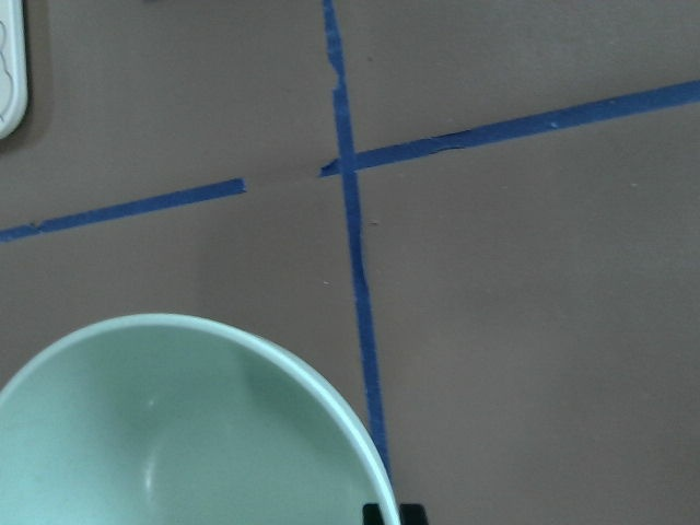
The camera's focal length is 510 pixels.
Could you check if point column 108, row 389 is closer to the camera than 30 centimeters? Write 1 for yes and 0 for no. 1
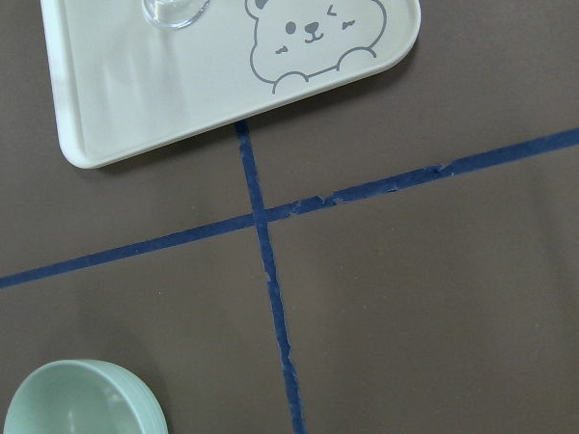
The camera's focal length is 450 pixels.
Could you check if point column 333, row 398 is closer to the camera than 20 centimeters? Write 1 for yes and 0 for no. 0
